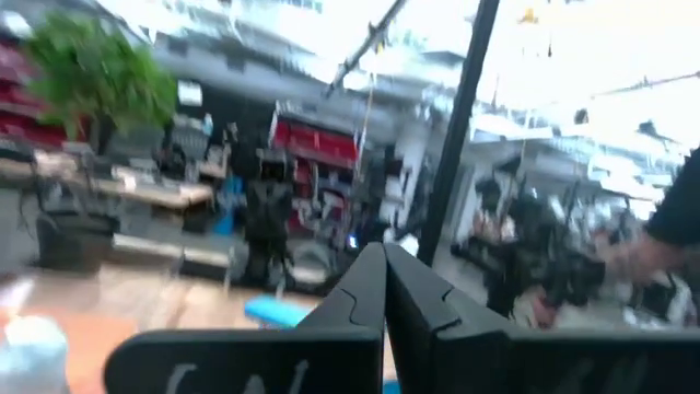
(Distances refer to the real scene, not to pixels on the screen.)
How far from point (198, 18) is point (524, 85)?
13.664ft

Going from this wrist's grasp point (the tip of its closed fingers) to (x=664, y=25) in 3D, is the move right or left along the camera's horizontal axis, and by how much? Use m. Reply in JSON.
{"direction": "right", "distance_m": 2.843}

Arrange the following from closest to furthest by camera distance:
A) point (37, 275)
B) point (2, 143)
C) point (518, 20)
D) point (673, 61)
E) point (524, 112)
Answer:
point (37, 275)
point (2, 143)
point (673, 61)
point (518, 20)
point (524, 112)

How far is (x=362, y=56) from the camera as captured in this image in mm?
4756

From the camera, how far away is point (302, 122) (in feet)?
16.03

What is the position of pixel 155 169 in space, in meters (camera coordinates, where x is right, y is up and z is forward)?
(-1.364, 0.217, 2.439)

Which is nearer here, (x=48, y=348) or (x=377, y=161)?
(x=48, y=348)

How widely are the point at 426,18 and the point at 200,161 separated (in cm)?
346.2

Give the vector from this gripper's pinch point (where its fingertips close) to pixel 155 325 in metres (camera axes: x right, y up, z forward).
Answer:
(-0.297, -0.163, 0.402)

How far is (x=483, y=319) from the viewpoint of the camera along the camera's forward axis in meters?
0.06

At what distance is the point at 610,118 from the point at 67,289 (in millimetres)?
4669

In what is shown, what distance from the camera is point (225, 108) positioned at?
485.8cm

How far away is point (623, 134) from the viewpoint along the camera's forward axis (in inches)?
146.48

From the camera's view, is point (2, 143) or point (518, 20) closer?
point (2, 143)

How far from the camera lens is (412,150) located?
4.79 m

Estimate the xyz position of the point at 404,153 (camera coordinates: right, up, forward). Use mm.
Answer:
(696, 630, 4799)

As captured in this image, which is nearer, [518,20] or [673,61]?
[673,61]

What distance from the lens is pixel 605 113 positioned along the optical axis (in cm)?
378.7

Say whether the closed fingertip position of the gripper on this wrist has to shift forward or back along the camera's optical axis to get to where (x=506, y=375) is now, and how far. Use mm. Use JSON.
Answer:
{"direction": "back", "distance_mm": 73}

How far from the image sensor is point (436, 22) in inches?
163.55

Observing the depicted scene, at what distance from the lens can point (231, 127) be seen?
16.030 feet

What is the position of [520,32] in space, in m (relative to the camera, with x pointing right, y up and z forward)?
(1.833, 1.839, 3.842)

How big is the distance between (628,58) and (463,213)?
7.861 feet

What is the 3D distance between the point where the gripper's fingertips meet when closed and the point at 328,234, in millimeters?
4748

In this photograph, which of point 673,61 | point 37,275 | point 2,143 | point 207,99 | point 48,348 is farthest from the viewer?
point 207,99

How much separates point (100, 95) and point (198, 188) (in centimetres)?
196.6

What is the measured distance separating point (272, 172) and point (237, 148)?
4571 mm
